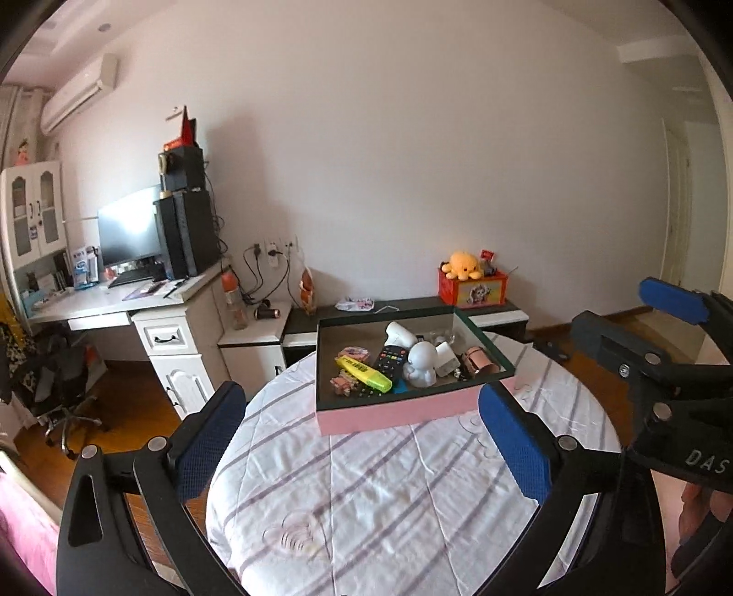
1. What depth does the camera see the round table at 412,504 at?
Roughly 236 mm.
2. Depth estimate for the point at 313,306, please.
Roughly 1402 mm.
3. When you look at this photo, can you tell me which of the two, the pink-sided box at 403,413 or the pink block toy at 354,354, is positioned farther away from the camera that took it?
The pink block toy.
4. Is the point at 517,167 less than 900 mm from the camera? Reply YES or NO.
NO.
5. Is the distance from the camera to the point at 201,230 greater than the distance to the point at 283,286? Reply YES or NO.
NO.
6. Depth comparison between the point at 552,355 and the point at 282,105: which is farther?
The point at 552,355.
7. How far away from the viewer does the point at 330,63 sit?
Roughly 1039 mm.
